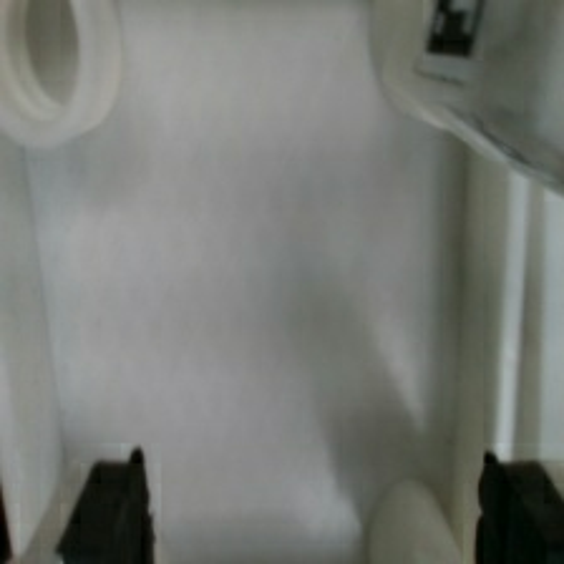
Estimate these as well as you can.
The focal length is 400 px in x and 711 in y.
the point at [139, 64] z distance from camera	13 centimetres
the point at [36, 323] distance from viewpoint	14 centimetres
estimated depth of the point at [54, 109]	12 centimetres
